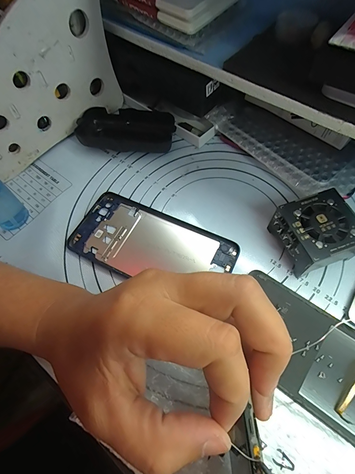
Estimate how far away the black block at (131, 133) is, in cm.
31.1
